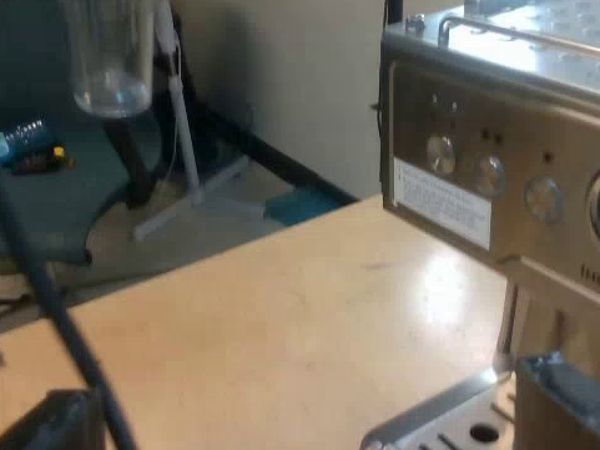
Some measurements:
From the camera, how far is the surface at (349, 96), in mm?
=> 2053 mm
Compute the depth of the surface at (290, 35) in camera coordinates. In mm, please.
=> 2178 mm
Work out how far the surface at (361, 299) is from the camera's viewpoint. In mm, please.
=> 724 mm
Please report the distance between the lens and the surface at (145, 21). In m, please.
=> 0.381 m
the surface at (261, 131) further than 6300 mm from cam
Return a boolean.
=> false
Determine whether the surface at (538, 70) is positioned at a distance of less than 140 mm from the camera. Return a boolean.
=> false
